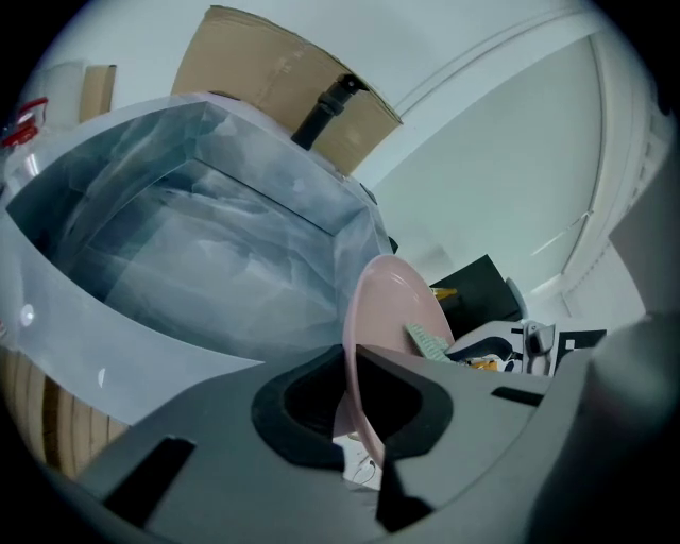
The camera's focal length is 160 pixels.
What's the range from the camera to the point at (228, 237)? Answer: 225 mm.
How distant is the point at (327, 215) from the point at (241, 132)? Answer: 256 mm.
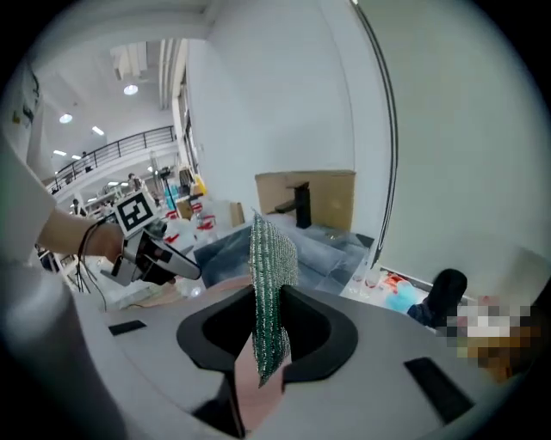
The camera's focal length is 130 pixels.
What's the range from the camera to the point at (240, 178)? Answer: 1009 mm.
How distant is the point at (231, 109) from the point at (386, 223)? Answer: 1242 mm.
